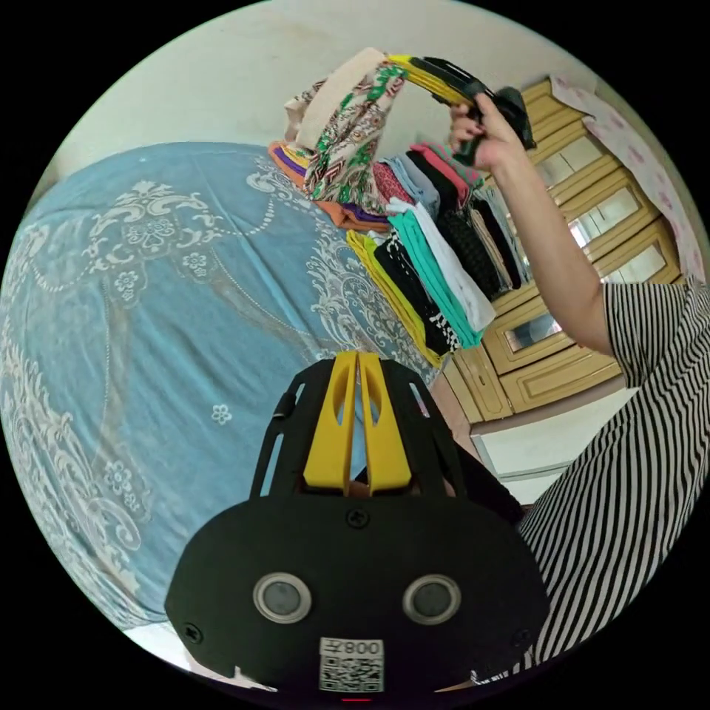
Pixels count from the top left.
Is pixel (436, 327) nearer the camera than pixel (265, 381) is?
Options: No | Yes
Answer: No
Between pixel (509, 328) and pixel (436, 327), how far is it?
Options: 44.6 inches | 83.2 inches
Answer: 44.6 inches
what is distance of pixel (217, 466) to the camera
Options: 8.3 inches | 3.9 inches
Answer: 8.3 inches
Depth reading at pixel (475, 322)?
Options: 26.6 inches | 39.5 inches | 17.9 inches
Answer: 17.9 inches
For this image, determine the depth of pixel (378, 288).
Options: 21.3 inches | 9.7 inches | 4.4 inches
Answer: 21.3 inches
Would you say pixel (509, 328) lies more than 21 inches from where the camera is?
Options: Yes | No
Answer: Yes
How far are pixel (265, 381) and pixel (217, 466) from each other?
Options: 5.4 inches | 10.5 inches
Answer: 5.4 inches
